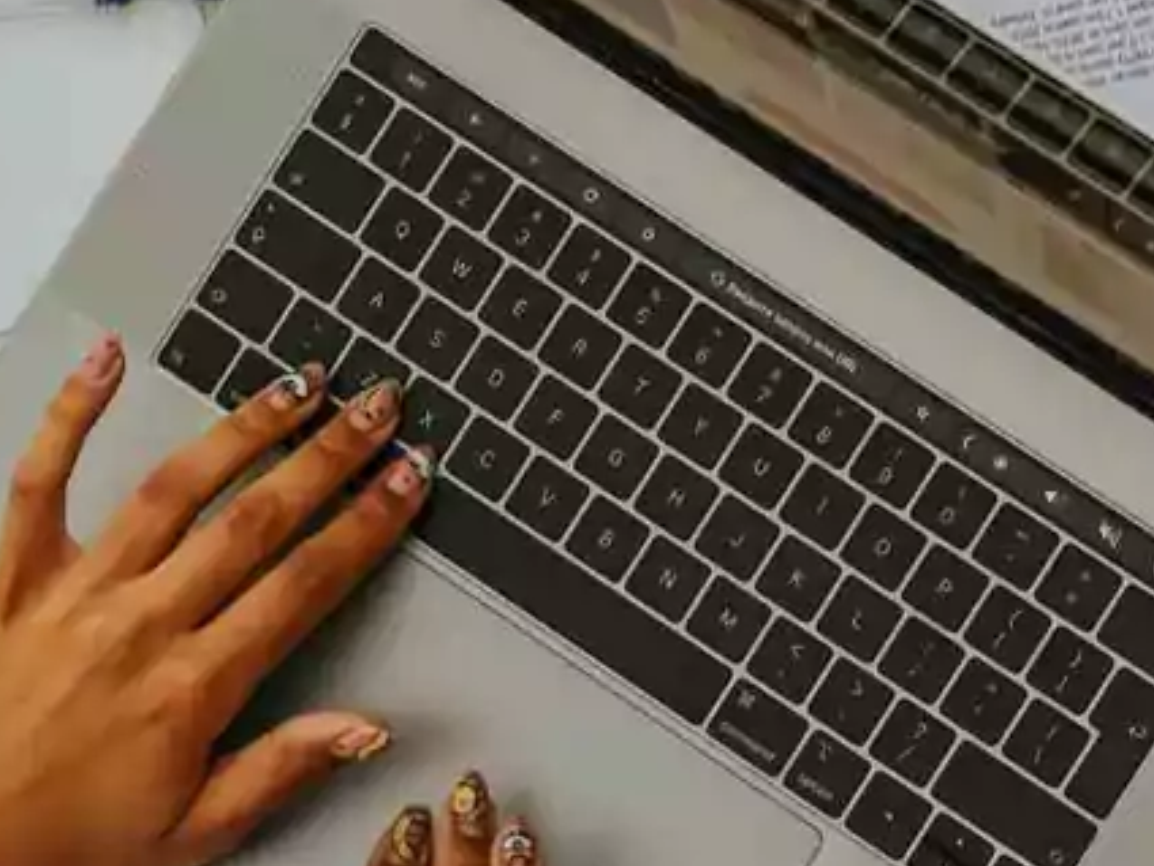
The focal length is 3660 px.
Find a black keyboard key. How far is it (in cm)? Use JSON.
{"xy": [574, 604], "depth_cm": 86.6}
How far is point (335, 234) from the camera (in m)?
0.884
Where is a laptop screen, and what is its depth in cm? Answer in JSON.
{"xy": [843, 74], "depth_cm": 83.7}
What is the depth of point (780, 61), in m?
0.848
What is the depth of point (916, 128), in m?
0.836
